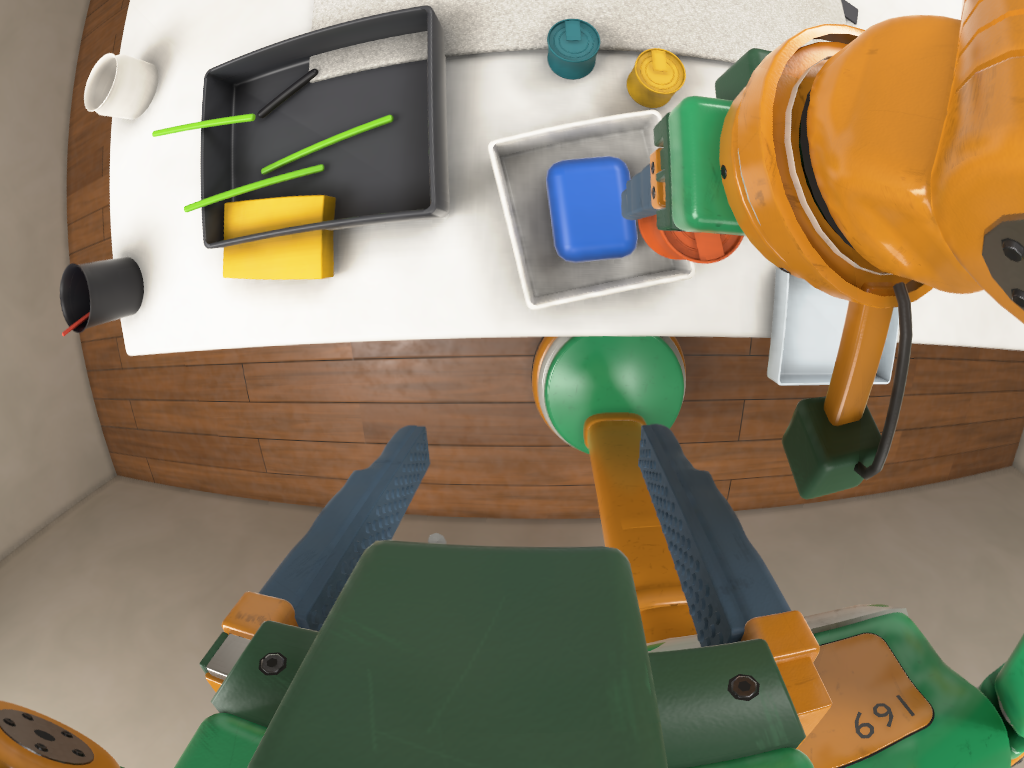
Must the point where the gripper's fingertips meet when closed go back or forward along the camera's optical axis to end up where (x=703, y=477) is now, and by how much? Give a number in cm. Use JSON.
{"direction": "back", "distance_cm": 4.8}

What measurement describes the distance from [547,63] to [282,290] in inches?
15.31

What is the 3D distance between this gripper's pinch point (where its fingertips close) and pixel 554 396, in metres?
0.912

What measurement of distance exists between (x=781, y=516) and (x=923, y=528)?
1.958 ft

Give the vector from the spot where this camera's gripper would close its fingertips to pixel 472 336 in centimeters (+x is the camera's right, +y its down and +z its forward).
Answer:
(-5.0, -7.4, 30.7)

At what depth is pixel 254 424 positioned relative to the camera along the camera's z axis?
1406 millimetres

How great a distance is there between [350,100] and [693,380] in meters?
1.141

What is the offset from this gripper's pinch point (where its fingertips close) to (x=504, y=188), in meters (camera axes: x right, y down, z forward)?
(-0.015, -0.199, 0.208)

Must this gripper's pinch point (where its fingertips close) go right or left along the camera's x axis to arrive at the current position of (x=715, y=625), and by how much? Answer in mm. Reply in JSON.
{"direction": "right", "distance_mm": 33}

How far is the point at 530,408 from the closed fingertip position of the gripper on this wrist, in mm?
1137

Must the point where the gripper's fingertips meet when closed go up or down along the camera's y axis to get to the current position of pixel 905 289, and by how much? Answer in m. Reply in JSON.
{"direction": "up", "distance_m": 0.045}

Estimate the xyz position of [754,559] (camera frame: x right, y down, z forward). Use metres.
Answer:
(0.053, 0.039, 0.083)

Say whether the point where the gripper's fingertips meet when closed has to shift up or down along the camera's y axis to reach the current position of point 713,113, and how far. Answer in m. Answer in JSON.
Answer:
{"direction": "up", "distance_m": 0.097}

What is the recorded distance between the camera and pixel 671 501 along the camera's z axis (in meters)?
0.116

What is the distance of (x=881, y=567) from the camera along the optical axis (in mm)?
943

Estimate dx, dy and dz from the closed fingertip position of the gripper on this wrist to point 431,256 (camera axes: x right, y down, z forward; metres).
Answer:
(-0.092, -0.157, 0.280)

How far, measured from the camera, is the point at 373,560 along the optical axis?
0.149ft

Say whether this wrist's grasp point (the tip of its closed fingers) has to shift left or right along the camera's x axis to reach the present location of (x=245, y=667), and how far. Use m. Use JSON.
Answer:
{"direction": "left", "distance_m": 0.048}

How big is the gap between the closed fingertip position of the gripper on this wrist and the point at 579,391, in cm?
91.2

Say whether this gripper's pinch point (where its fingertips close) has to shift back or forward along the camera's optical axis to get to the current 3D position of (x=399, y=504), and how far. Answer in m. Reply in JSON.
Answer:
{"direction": "back", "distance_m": 0.033}
